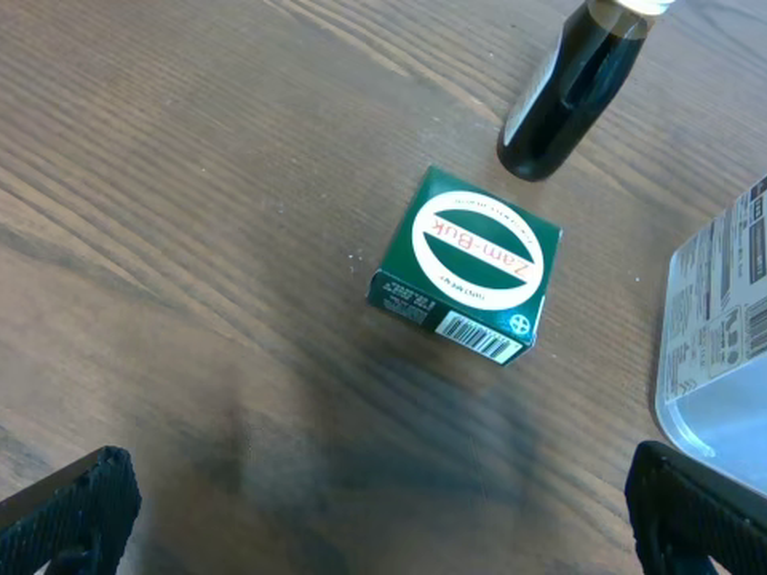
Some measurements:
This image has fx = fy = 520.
**Question:** For a grab at the centre of this view, which way should the robot correct to get the small bottle at (580,74), left or right?
**Answer:** Right.

**Question:** To keep clear of the small bottle at (580,74), which way should the gripper head, right or left, from the camera's view?
**Answer:** Left.

**Question:** Were the photo reflected across its horizontal midline, where would the container at (766,393) end up, right or left?
**Answer:** Right.

